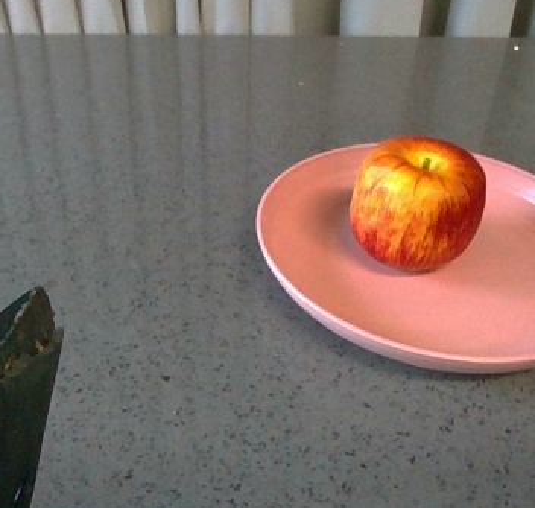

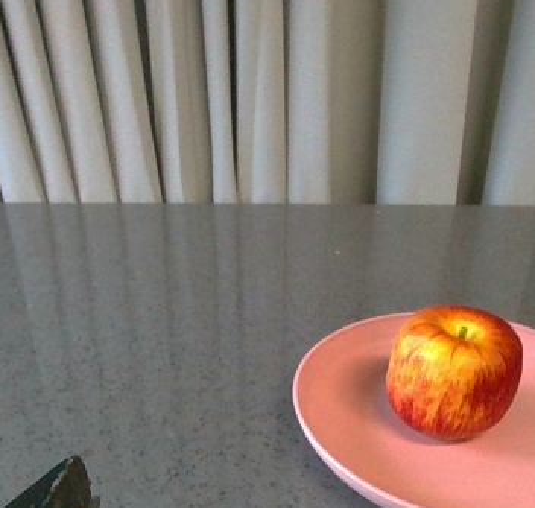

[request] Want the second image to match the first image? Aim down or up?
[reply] Down.
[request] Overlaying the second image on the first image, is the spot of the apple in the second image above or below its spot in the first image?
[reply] Below.
